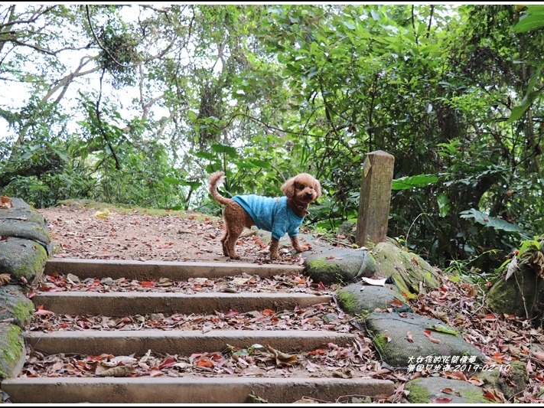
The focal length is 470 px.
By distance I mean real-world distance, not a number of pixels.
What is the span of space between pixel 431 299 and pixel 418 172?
3482 mm

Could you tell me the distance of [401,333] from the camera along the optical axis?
3.34 m

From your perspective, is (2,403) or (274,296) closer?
(2,403)

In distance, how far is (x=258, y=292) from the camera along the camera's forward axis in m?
4.03

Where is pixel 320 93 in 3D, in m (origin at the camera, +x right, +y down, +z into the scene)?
(0.83, -1.87, 8.01)

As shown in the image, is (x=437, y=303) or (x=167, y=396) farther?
(x=437, y=303)

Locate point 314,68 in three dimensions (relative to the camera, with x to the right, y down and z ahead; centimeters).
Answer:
(67, -210, 735)

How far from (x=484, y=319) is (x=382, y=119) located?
4203mm

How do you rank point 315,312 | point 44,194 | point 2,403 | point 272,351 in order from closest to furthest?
point 2,403 < point 272,351 < point 315,312 < point 44,194

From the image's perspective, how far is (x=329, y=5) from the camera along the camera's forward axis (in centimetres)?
821

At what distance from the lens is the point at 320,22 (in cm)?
799

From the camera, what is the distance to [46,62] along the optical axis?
41.7ft

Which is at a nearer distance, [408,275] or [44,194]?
[408,275]

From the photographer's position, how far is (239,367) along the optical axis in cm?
309

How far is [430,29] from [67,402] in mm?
7936

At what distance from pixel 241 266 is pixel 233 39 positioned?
799cm

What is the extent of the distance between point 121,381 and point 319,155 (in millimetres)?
6023

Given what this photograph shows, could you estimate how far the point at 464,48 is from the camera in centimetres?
738

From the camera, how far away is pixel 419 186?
6285 millimetres

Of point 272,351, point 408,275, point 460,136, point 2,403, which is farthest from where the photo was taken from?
point 460,136

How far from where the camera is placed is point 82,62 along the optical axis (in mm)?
13294

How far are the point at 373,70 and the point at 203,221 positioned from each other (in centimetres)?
356

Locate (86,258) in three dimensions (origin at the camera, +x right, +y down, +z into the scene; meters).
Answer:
(-1.74, 0.51, 4.50)
